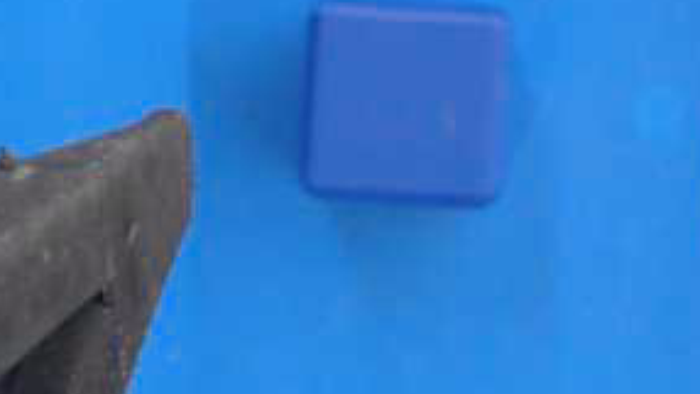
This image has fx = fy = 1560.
The width of the blue block seen at column 405, row 106 is four centimetres.
The blue block seen at column 405, row 106 appears at a camera distance of thirty-one centimetres.
